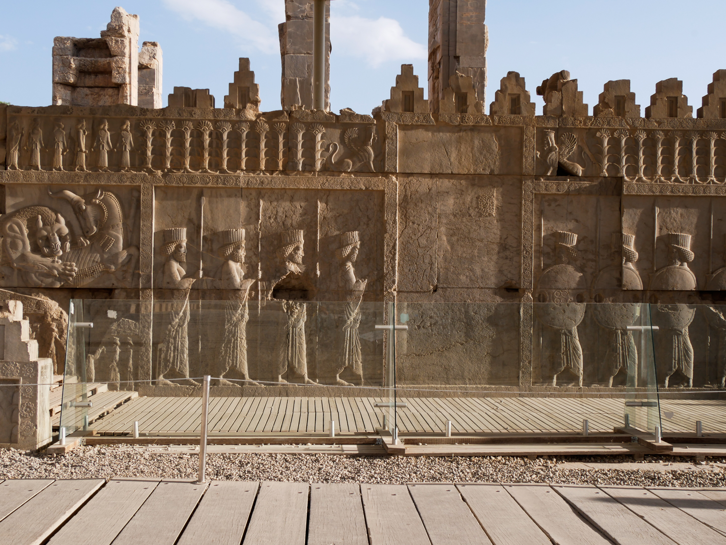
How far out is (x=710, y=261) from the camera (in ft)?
28.8

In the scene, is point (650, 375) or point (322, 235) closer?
point (650, 375)

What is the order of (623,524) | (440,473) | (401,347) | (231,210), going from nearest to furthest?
(623,524)
(440,473)
(401,347)
(231,210)

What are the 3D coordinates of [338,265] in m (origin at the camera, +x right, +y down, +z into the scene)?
(-0.35, -0.09, 8.48)

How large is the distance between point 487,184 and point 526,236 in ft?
3.05

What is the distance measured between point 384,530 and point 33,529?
158 centimetres

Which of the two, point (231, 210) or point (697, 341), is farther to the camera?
point (231, 210)

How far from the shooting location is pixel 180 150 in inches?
332

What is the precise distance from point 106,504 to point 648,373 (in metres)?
4.85

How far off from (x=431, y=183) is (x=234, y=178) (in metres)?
2.74

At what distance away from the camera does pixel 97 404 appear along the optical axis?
5652 mm

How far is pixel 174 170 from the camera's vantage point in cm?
839

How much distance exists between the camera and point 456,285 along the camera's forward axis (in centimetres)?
859

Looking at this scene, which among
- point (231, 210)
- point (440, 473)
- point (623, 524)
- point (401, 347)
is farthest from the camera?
point (231, 210)

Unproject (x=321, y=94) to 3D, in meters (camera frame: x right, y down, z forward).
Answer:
(-0.71, -3.05, 10.48)

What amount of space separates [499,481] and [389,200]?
466 cm

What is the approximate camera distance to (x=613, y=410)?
19.6 feet

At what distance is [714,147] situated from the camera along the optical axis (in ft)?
29.0

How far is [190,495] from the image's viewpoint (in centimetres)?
317

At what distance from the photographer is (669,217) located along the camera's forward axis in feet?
28.9

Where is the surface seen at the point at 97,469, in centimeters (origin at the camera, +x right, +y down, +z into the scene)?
(-210, 156, 482)

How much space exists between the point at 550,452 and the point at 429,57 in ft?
35.0

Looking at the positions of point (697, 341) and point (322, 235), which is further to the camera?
point (322, 235)
